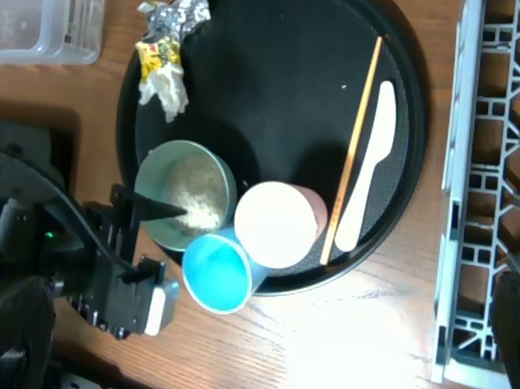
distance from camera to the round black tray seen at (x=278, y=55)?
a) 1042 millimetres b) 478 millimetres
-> b
